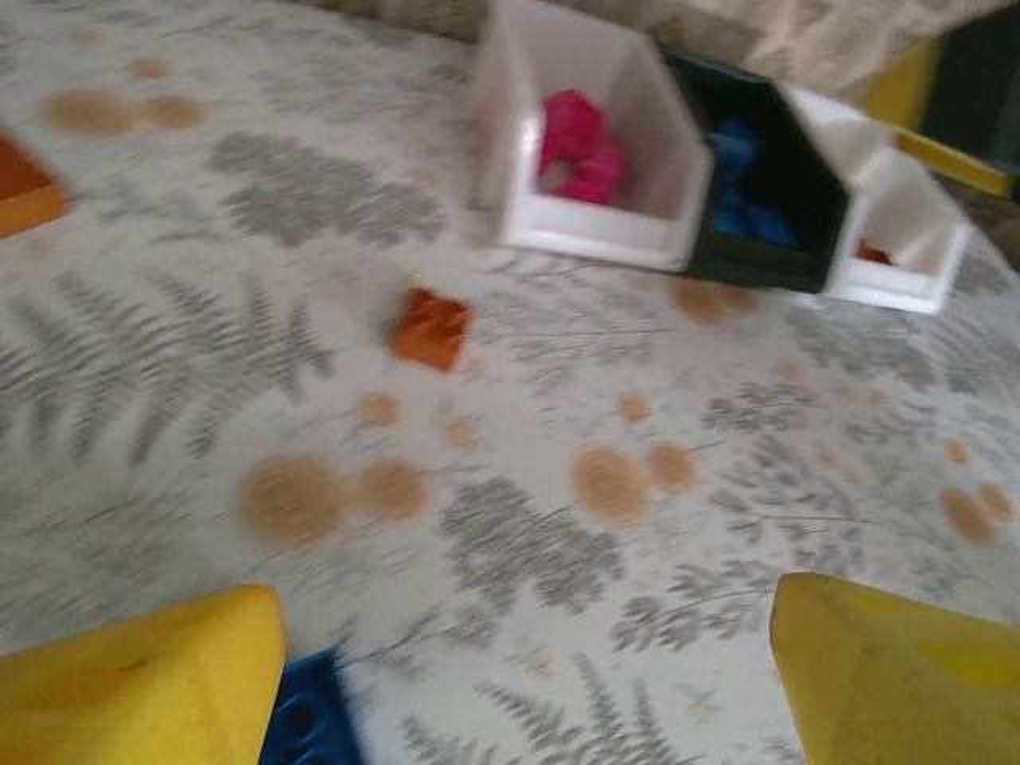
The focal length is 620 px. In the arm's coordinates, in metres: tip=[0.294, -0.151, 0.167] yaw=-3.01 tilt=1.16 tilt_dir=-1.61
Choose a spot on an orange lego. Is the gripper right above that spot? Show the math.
Orange lego: pixel (434, 325)
Where the gripper would land: (372, 742)
Gap right in the image ≈ 0.005 m
Gap up in the image ≈ 0.175 m
Image right, in the arm's axes = (cos(yaw), sin(yaw)) = (cos(-3.01), sin(-3.01)) = (-0.991, -0.131)
Image up, in the arm's axes = (-sin(yaw), cos(yaw)) = (0.131, -0.991)
Move = gap right × image right + gap up × image up = 0.005 × (-0.991, -0.131) + 0.175 × (0.131, -0.991) = (0.018, -0.174) m
Target = tip + move = (0.294, -0.151) + (0.018, -0.174) = (0.312, -0.325) m
Length of the move = √(0.018² + (-0.174)²) = 0.175 m
Lined up (within 0.02 m)? 0.175 ≥ 0.02, so no
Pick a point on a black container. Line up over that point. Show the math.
Black container: pixel (791, 182)
Where the gripper would land: (372, 742)
Gap right in the image ≈ 0.248 m
Gap up in the image ≈ 0.366 m
Image right, in the arm's axes = (cos(yaw), sin(yaw)) = (cos(-3.01), sin(-3.01)) = (-0.991, -0.131)
Image up, in the arm's axes = (-sin(yaw), cos(yaw)) = (0.131, -0.991)
Move = gap right × image right + gap up × image up = 0.248 × (-0.991, -0.131) + 0.366 × (0.131, -0.991) = (-0.198, -0.395) m
Target = tip + move = (0.294, -0.151) + (-0.198, -0.395) = (0.096, -0.546) m
Length of the move = √((-0.198)² + (-0.395)²) = 0.442 m
Lined up to begin with (within 0.02 m)? 0.442 ≥ 0.02, so no
